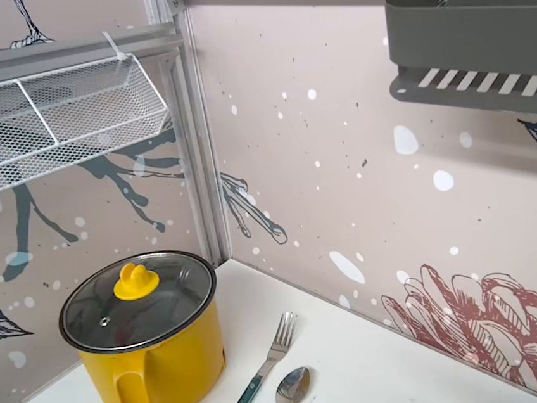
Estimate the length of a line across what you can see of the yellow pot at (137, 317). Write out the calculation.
Actual size: about 18.5 cm
Opposite edges: (114, 264), (198, 400)
Apparent size = sqrt((198 - 114)^2 + (400 - 264)^2) = 160 px
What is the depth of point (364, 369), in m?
0.54
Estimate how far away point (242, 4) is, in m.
0.55
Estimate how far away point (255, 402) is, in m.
0.51
